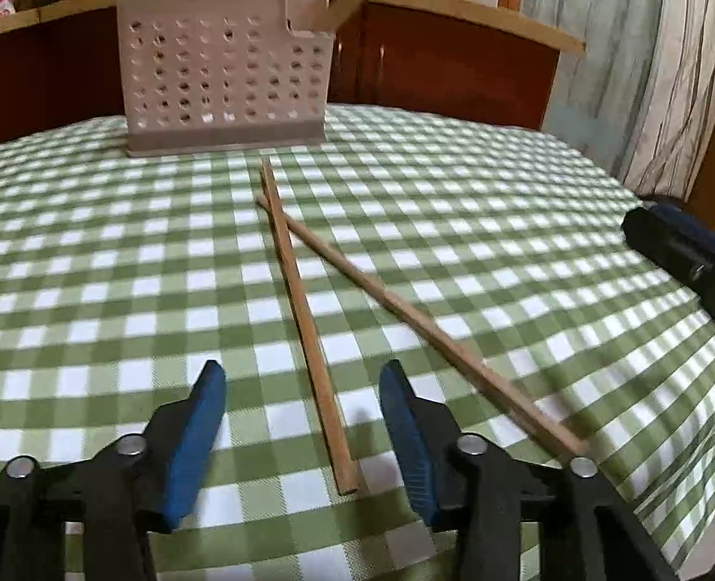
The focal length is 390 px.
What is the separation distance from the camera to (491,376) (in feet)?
0.52

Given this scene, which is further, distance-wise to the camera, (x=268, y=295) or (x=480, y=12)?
(x=480, y=12)

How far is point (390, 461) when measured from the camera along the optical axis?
0.13 metres

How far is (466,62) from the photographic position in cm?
59.2

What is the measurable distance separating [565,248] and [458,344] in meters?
0.16

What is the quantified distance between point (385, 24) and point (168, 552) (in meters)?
0.72

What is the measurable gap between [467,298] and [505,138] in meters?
0.38

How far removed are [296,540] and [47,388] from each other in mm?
115

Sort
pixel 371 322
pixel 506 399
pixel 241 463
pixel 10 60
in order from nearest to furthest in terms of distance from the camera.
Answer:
pixel 241 463 → pixel 506 399 → pixel 371 322 → pixel 10 60

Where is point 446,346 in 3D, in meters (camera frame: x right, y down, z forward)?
(0.040, 0.025, 0.170)

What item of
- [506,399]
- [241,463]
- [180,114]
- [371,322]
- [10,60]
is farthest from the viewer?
[10,60]

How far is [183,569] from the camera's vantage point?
8.7cm

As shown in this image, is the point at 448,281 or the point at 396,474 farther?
the point at 448,281

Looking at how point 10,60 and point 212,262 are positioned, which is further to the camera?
point 10,60

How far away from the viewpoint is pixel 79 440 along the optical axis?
0.355 feet

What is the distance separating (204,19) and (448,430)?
0.31 metres

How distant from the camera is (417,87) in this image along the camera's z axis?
631mm

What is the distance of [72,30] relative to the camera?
514 mm

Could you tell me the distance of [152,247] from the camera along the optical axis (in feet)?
0.65

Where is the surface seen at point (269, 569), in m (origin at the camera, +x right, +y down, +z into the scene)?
(-0.023, 0.085, 0.094)

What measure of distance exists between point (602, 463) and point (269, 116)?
33.7 cm

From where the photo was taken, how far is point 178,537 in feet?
0.31

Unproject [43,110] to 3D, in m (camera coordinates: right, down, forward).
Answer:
(-0.707, -0.416, 0.607)
